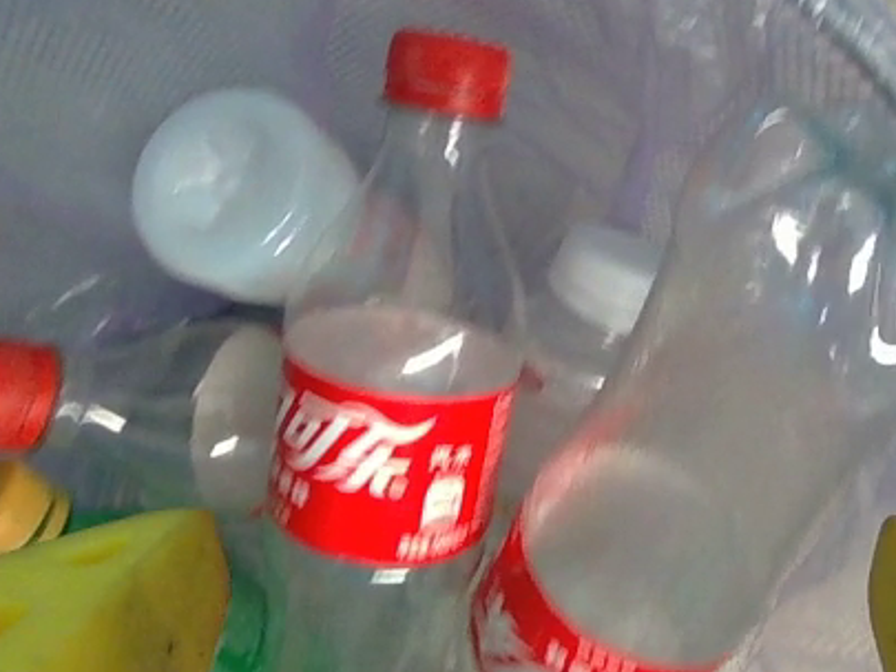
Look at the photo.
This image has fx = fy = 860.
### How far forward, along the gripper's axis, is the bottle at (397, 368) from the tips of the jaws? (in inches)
3.8 inches

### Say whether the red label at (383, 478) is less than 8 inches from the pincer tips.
yes

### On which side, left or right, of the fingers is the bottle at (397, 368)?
left

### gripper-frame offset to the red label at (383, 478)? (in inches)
left: 1.5 inches, down: 2.6 inches and forward: 3.4 inches

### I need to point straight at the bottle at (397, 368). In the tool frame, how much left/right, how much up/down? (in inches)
left: 1.4 inches and down: 1.7 inches

